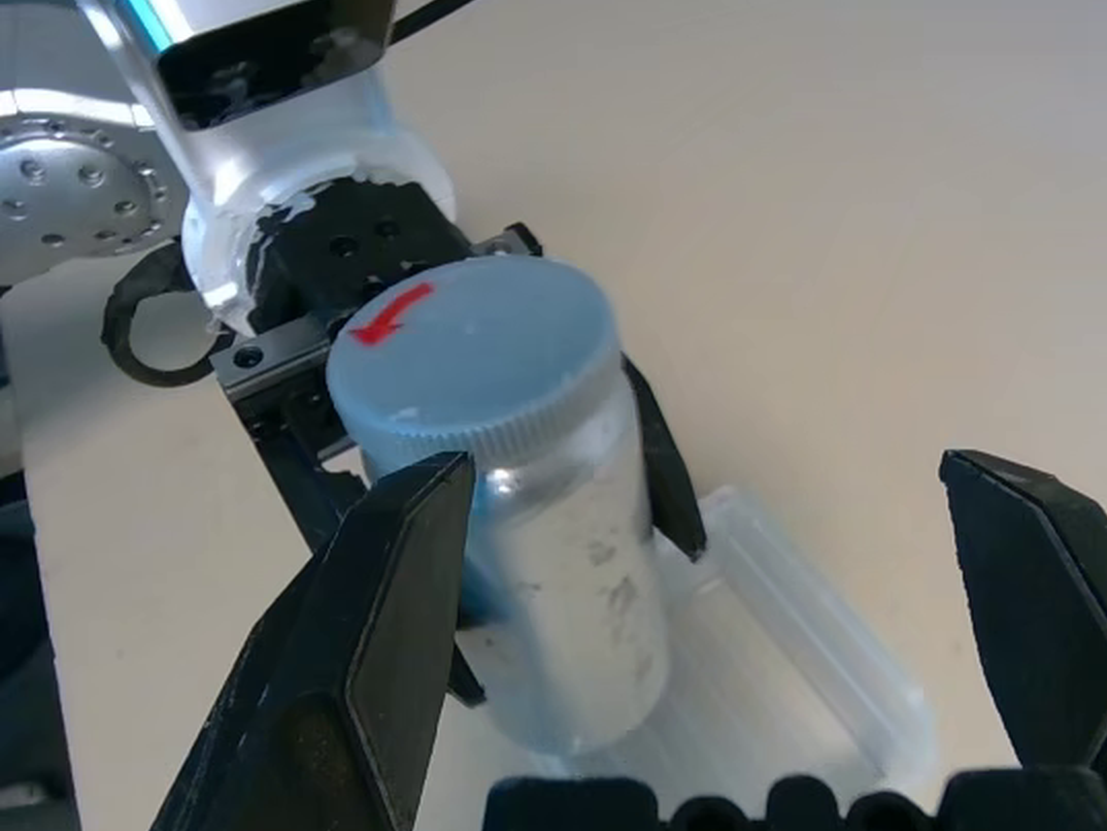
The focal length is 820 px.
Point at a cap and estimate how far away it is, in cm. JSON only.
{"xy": [487, 355], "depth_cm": 14.2}
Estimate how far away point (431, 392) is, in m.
0.137
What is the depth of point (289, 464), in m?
0.172
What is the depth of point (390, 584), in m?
0.088
